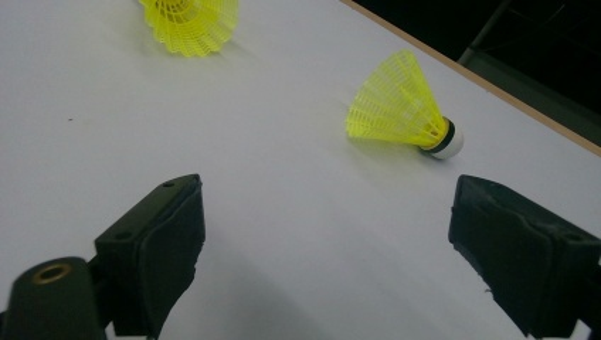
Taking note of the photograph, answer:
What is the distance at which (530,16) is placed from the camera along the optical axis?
127.9 centimetres

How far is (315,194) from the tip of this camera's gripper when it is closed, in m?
0.062

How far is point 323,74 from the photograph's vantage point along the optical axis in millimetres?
269

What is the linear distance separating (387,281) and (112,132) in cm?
16.0

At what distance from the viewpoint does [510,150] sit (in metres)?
0.276

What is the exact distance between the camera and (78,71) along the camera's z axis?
18.3 centimetres

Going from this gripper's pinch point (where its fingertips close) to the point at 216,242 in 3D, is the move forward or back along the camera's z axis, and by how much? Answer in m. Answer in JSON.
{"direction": "forward", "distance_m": 0.025}

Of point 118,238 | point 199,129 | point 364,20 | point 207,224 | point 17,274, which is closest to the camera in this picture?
point 118,238

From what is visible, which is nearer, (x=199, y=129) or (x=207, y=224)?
(x=207, y=224)

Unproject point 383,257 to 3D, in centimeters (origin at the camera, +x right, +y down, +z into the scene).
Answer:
(4.3, 4.5, 15.9)

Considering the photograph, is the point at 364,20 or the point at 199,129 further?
the point at 364,20

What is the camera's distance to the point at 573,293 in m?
0.061

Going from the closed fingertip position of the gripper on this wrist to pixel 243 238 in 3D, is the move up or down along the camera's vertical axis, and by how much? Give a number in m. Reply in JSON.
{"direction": "down", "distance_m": 0.025}

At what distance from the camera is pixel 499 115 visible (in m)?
0.318

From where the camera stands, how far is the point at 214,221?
144mm

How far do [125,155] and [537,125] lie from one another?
1.274ft

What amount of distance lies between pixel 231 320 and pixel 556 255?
0.105m

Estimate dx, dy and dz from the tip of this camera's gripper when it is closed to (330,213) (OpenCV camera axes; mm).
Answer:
(8, 17, 56)

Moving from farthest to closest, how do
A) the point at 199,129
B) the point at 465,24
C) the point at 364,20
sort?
the point at 465,24, the point at 364,20, the point at 199,129

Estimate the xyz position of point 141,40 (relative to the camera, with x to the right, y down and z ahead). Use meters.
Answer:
(-0.116, -0.094, 0.223)

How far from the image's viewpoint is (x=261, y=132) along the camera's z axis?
19.5cm

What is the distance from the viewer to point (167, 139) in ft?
0.554

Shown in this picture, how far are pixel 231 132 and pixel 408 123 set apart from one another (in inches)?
4.63

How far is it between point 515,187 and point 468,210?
19.5cm

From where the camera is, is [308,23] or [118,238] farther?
[308,23]

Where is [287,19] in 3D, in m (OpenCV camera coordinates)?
(-0.014, -0.160, 0.327)

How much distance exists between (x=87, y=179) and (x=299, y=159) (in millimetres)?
109
